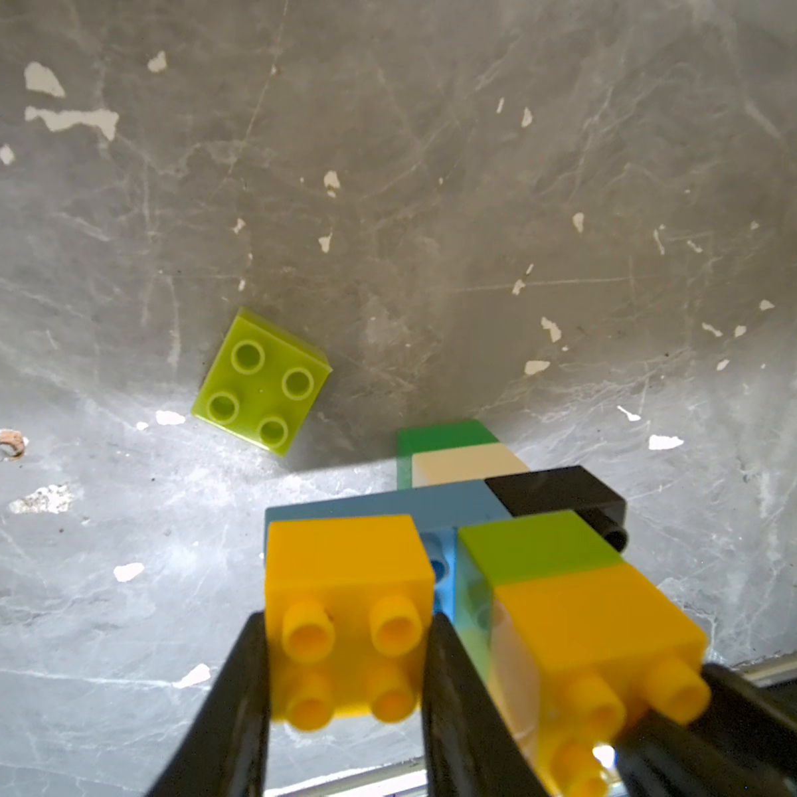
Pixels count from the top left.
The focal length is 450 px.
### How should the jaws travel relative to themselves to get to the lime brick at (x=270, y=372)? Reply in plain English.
Estimate: 0.020 meters to the left, 0.033 meters up and 0.058 meters forward.

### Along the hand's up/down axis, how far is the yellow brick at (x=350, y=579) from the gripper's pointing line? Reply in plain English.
Target offset 0.020 meters up.

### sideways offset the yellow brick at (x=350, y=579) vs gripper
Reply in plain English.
Should be 0.002 meters to the right.

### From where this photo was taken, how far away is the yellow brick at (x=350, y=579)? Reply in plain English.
Maybe 0.085 meters.

